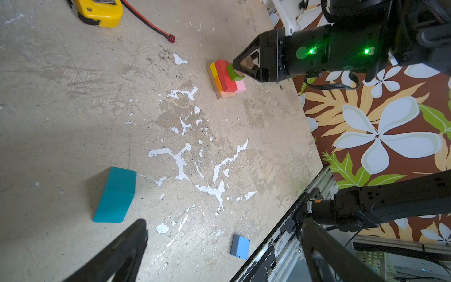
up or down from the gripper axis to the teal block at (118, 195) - Down.
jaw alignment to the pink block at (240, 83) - Right: 0.039 m, then up: 0.034 m.
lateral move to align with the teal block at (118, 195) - Left: 0.114 m.
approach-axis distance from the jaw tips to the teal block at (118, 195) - 0.068 m.
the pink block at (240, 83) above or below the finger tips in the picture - Above.
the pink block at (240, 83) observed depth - 0.343 m.
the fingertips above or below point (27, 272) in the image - Above.
